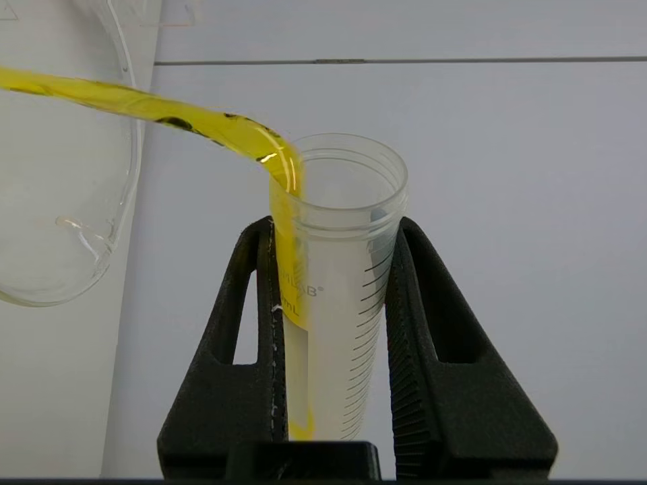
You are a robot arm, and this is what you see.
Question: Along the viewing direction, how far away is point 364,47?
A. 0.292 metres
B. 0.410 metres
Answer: B

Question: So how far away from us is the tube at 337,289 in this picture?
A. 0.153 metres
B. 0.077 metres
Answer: A

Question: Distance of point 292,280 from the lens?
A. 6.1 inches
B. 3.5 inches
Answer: A

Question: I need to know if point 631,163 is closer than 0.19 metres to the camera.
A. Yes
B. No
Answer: B

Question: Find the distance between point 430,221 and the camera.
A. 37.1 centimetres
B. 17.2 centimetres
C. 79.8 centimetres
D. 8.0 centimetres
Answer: A

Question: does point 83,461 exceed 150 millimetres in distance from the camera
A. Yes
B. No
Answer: A

